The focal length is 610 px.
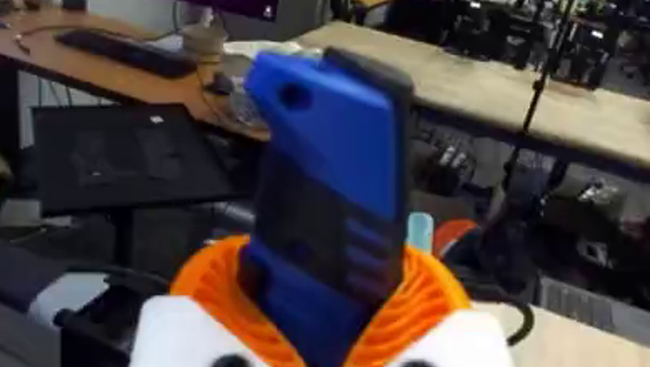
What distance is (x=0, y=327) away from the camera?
0.38 meters

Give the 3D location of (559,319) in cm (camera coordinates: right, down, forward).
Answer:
(33.9, 19.8, 88.7)

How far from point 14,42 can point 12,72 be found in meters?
0.56

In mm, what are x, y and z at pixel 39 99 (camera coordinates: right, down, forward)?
(-1024, -301, 2171)

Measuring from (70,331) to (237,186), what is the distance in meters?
0.55

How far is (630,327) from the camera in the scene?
1.15m

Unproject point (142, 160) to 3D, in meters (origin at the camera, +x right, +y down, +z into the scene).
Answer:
(-0.281, -0.034, 0.935)

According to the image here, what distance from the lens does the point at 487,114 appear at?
1.90 meters

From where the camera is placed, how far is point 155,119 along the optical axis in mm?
1055

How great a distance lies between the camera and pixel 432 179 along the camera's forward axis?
2426mm

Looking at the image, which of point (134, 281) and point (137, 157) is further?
point (137, 157)

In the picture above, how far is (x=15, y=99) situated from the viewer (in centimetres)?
208.9

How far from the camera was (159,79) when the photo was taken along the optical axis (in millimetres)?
1522

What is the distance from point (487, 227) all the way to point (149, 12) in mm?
1865

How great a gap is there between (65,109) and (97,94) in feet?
1.29

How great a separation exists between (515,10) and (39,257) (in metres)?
3.86

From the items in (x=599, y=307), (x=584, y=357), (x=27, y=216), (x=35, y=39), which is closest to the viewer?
(x=584, y=357)

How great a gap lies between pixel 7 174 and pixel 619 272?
81.96 inches

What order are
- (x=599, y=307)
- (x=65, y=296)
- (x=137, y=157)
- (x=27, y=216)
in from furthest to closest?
1. (x=27, y=216)
2. (x=599, y=307)
3. (x=137, y=157)
4. (x=65, y=296)

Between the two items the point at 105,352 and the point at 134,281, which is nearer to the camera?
the point at 105,352

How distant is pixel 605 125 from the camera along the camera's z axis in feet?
7.11

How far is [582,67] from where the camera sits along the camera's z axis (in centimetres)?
253.8

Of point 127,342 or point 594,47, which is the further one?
point 594,47
